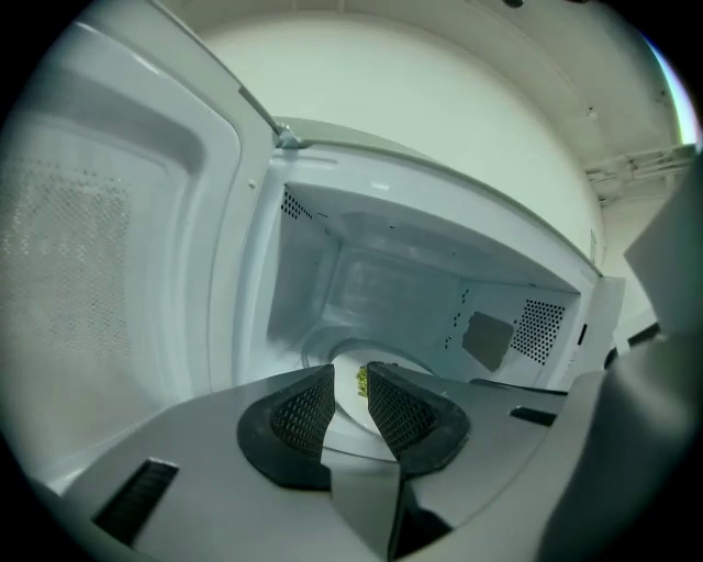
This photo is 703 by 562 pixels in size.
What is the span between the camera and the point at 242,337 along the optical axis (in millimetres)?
108

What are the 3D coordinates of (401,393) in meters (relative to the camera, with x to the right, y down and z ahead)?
(0.024, 0.054, 0.071)

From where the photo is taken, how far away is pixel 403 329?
0.358 meters

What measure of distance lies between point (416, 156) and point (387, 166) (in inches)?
0.78

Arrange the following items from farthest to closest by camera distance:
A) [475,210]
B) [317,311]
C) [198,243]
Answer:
[317,311] → [475,210] → [198,243]

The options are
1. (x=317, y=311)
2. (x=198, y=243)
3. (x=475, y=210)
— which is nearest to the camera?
(x=198, y=243)

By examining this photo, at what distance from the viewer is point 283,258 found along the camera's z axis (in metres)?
0.132

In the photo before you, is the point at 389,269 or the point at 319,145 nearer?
the point at 319,145

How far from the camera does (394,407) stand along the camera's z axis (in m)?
0.076

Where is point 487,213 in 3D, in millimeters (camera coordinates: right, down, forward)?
(87, -45, 84)

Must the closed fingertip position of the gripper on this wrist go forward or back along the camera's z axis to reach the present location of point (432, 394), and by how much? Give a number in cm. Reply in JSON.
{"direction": "back", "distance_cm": 4.8}

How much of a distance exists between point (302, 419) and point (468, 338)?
29.8 centimetres

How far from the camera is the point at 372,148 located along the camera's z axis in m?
0.086

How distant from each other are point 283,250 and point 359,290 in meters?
0.251

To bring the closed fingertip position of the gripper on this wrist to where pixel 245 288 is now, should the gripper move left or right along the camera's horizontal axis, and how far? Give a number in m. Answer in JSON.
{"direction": "left", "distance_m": 0.079}

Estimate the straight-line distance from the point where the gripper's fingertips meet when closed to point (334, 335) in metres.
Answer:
0.200

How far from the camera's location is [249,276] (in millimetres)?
101

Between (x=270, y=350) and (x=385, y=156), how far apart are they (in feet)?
0.662

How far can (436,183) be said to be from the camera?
8.6cm

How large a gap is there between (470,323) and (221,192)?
1.188ft

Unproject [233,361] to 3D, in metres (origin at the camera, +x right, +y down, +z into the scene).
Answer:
(-0.089, 0.059, 0.103)

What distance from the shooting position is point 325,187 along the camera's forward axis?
0.095 metres

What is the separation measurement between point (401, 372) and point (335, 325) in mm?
267

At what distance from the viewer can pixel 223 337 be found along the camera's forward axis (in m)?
0.091

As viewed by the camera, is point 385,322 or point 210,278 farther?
point 385,322

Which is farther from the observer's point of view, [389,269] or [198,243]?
[389,269]

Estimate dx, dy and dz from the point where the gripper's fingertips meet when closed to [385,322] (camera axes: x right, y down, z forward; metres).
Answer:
(0.068, 0.034, 0.254)
